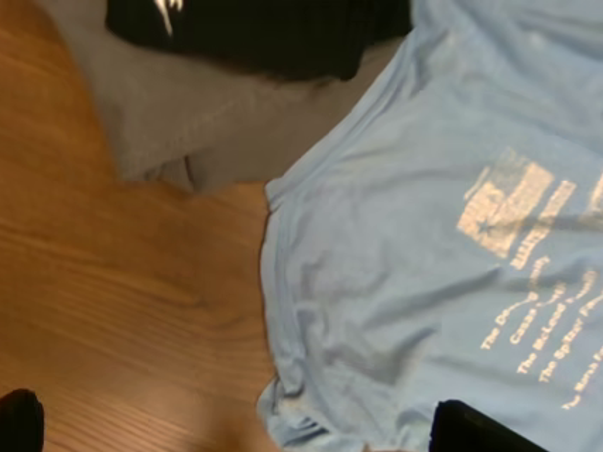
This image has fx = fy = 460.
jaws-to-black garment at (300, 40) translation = right: 0.04 m / up: 0.07 m / forward: 0.24 m
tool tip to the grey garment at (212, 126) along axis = 0.26 m
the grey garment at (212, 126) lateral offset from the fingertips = left: 0.02 m
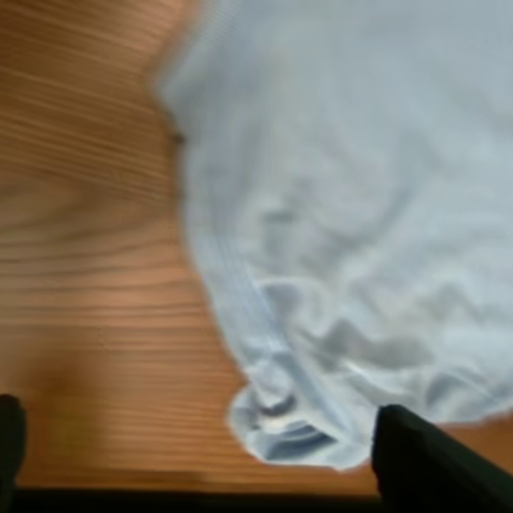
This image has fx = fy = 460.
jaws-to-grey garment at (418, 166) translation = right: 0.11 m / up: 0.01 m / forward: 0.15 m
